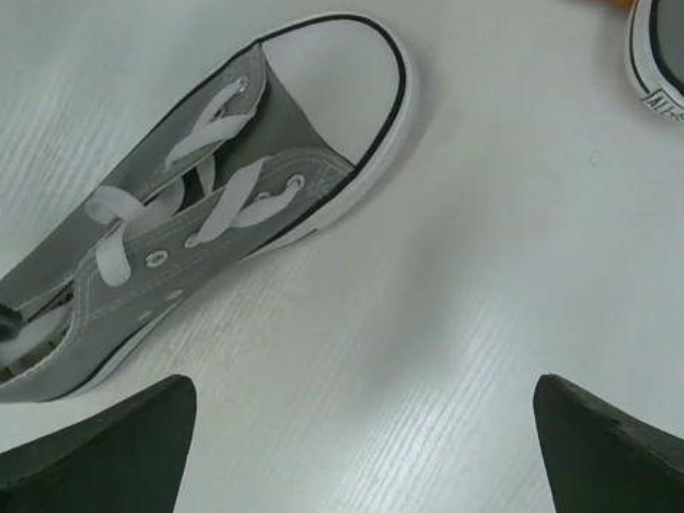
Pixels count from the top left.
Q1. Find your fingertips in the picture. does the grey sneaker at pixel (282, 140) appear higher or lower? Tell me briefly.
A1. The grey sneaker at pixel (282, 140) is higher in the picture.

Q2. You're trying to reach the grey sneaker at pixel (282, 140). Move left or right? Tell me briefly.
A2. The answer is left.

